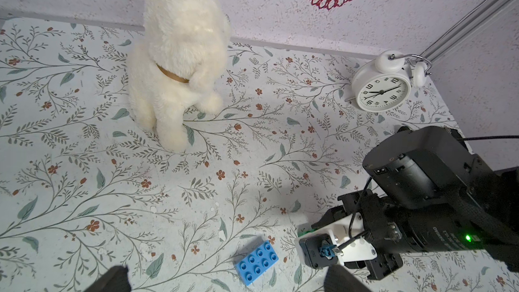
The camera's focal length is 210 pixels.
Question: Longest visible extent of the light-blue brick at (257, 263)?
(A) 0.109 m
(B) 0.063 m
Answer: (B)

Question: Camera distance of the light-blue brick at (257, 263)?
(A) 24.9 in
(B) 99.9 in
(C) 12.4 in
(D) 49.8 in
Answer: (C)

